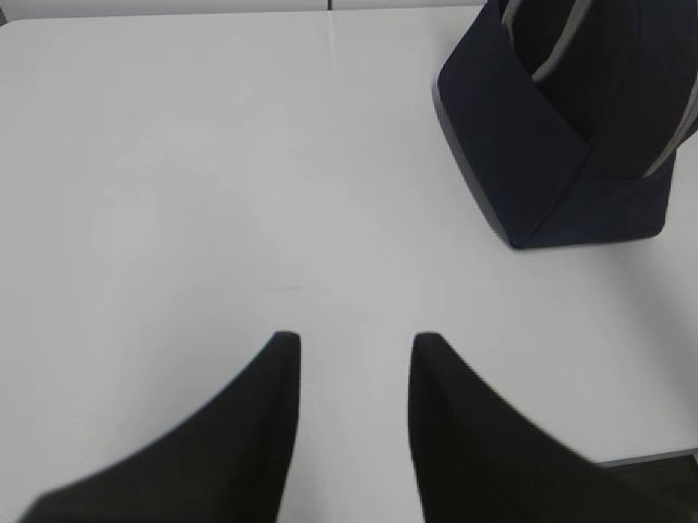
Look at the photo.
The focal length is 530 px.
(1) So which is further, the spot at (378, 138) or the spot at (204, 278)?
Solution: the spot at (378, 138)
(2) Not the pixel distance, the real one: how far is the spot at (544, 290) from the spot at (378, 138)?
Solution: around 21.7 cm
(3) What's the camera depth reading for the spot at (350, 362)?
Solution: around 37.5 cm
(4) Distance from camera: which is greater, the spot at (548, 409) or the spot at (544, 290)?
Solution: the spot at (544, 290)
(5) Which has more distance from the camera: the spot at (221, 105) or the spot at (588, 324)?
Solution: the spot at (221, 105)
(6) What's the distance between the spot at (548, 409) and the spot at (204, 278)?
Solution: around 26.4 cm
